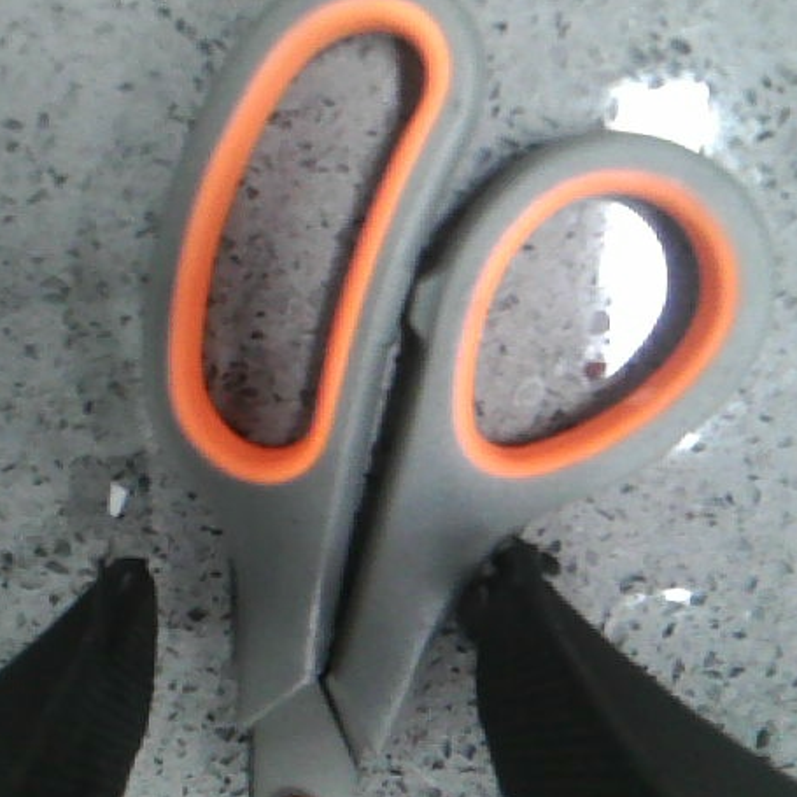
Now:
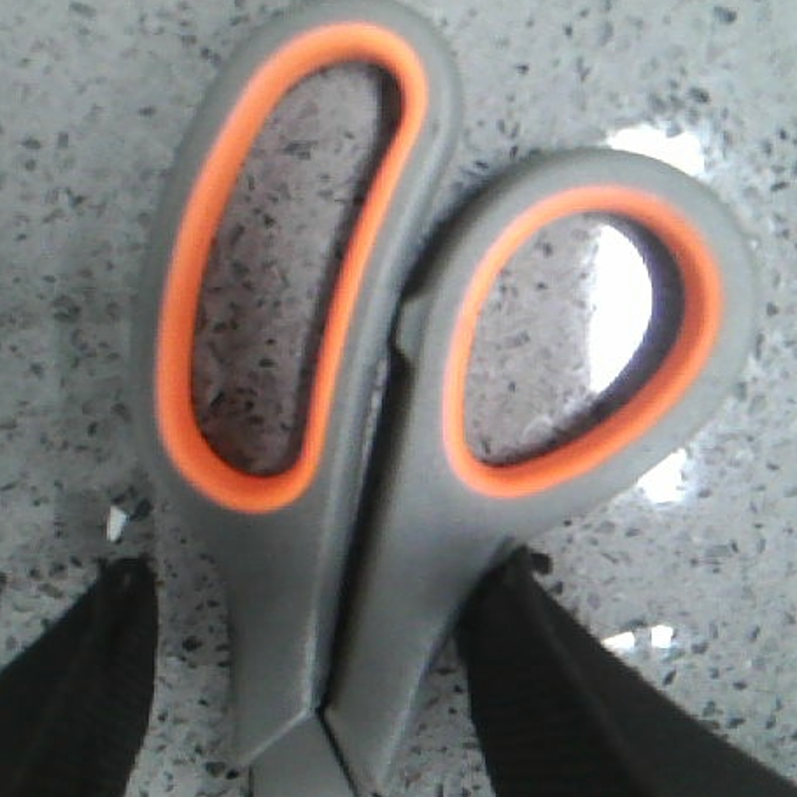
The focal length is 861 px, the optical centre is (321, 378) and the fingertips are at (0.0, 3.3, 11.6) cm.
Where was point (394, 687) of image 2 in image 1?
[397, 658]
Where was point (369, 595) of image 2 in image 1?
[374, 567]
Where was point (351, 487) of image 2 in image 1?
[360, 460]
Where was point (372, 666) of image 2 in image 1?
[374, 638]
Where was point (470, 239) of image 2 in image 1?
[487, 219]
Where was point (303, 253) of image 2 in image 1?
[317, 231]
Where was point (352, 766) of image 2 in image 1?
[352, 732]
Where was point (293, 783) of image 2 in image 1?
[293, 750]
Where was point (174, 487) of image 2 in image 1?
[182, 459]
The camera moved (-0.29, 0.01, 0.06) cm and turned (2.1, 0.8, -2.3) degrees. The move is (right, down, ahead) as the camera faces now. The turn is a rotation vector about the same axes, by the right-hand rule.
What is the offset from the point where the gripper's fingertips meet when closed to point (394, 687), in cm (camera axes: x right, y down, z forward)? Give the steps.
Same point in image 1: (397, 658)
Lens distortion: small
Without the rotation = (397, 658) rotated by (-2.1, -0.8, 2.3) degrees = (374, 696)
Disparity in x = 374 - 394 = -20 px
Pixels from centre = 374 - 321 = 53 px
Depth = (focal length * move right - pixels from centre * move ahead) / disparity = (861 * (-0.29) - 53 * 0.06) / (-20) = (-249.69 - 3.18) / (-20) = -252.87 / (-20) = 12.6 cm
Right of the camera = (x - centre x) * depth / focal length = (394 - 321) * 12.6 / 861 = 1.1 cm
Down from the camera = (y - centre y) * depth / focal length = (687 - 378) * 12.6 / 861 = 4.5 cm
Offset = (right, down, depth) - fingertips = (1.1, 4.5, 12.6) - (0.0, 3.3, 11.6) = (1.1, 1.2, 1.0) cm
If I closed now, would that point be between the fingertips? maybe
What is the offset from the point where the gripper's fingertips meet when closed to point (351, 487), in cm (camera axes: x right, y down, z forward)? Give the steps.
Same point in image 1: (360, 460)
Lens distortion: small
Without the rotation = (360, 460) rotated by (-2.1, -0.8, 2.3) degrees = (344, 493)
Disparity in x = 344 - 351 = -7 px, too small to triangulate
Estimated depth ~ 11.9 cm
Right of the camera = (x - centre x) * depth / focal length = (351 - 321) * 11.9 / 861 = 0.4 cm
Down from the camera = (y - centre y) * depth / focal length = (487 - 378) * 11.9 / 861 = 1.5 cm
Offset = (right, down, depth) - fingertips = (0.4, 1.5, 11.9) - (0.0, 3.3, 11.6) = (0.4, -1.8, 0.3) cm
If I closed now, would that point be between the fingertips? maybe
